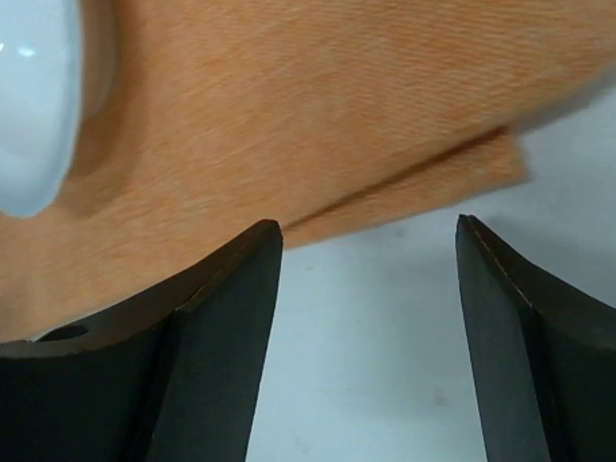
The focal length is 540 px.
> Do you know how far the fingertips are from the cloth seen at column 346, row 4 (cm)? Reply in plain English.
About 6.7 centimeters from the cloth seen at column 346, row 4.
